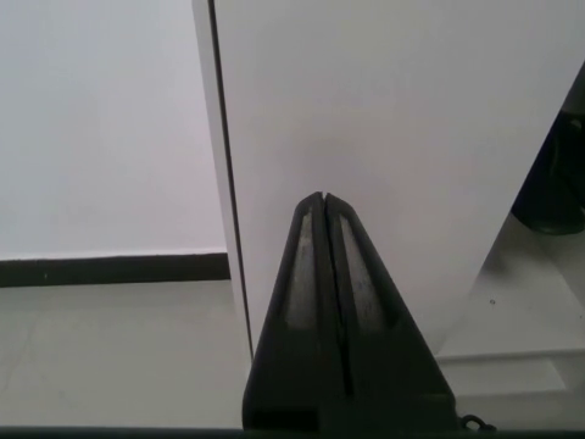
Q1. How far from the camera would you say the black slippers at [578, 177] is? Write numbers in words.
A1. forty-eight centimetres

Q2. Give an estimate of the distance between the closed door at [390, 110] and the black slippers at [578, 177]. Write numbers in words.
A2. thirty-three centimetres

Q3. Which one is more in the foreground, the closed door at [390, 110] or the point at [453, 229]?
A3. the closed door at [390, 110]

